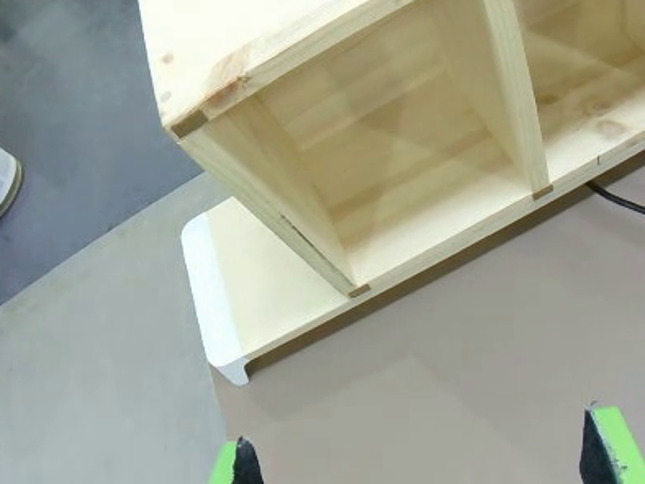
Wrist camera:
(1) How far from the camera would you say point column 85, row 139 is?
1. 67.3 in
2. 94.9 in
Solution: 2
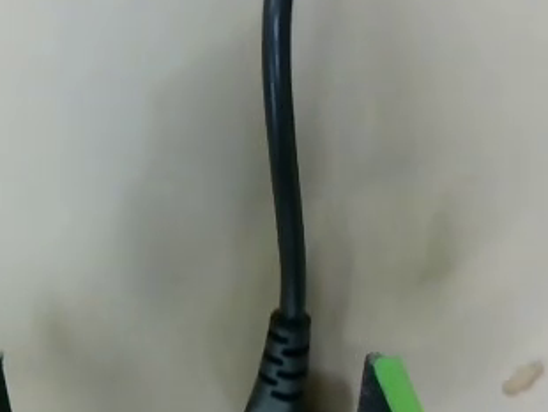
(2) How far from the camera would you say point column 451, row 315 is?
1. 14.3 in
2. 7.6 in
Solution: 2
